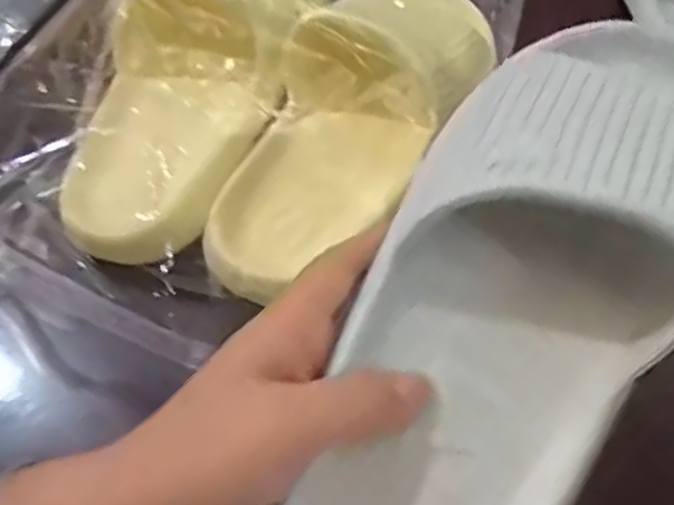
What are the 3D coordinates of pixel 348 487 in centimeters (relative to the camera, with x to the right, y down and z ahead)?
(0.4, 7.8, 22.1)

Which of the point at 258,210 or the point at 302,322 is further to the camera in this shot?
the point at 258,210

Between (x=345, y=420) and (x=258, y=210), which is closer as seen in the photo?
(x=345, y=420)

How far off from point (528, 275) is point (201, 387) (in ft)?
0.397

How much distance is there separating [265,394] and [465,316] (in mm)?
79

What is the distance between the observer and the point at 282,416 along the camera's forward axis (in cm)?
21.4

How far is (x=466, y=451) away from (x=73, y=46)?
292 millimetres

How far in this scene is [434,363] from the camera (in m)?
0.240

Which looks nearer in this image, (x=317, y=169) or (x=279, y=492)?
(x=279, y=492)

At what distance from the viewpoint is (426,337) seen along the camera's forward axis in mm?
243

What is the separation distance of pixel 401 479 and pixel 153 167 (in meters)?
0.229

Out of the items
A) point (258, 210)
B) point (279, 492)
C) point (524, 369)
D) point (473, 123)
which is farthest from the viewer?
point (258, 210)

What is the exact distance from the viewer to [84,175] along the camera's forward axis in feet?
1.270

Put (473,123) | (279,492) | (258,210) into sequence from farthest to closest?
1. (258,210)
2. (473,123)
3. (279,492)

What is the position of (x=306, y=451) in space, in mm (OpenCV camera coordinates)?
(-9, 64, 217)

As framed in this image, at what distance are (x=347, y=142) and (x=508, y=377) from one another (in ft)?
0.677

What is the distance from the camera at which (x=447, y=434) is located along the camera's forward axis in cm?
22.9

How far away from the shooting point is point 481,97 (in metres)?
0.273

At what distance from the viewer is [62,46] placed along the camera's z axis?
1.221ft

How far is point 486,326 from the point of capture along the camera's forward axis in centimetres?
24.5

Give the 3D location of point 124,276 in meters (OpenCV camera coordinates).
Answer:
(-0.124, 0.015, 0.416)

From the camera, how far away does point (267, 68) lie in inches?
16.37
